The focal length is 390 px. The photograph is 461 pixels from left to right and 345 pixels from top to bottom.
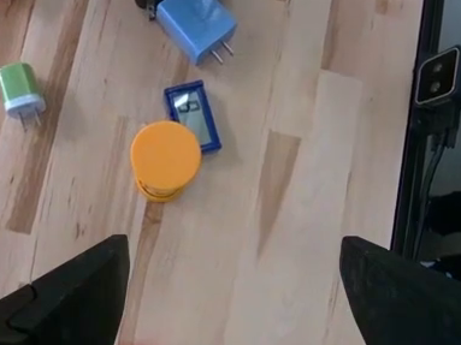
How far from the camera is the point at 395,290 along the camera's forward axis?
8.3 cm

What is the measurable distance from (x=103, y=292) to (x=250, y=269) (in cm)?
26.8

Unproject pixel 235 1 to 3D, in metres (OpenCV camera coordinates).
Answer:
(0.004, -0.159, 0.372)

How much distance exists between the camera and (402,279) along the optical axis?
8.1cm

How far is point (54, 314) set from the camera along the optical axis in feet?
0.199

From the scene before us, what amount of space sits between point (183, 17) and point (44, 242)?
221mm

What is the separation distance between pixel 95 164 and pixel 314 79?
21.5 cm

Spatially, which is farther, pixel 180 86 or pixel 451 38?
pixel 451 38

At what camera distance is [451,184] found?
52.38 inches

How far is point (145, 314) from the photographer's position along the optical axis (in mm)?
316

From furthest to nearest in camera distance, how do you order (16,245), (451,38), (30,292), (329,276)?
(451,38) > (329,276) > (16,245) > (30,292)

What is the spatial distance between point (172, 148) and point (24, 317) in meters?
0.188

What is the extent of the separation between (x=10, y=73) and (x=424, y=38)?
0.383 meters

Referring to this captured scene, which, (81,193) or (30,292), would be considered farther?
(81,193)

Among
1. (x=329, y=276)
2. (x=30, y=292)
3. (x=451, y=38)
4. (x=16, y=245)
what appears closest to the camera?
(x=30, y=292)

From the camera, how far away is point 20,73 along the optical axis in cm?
29.5

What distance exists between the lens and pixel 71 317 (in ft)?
0.217

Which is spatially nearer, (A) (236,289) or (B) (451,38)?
(A) (236,289)

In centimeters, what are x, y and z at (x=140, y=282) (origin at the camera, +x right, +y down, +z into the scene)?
(-7.6, 9.3, 31.9)

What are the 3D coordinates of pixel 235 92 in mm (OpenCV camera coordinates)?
(3, -73, 359)

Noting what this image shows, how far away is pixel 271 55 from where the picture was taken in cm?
37.1

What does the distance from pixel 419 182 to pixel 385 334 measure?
1.077ft

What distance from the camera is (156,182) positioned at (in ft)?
0.779
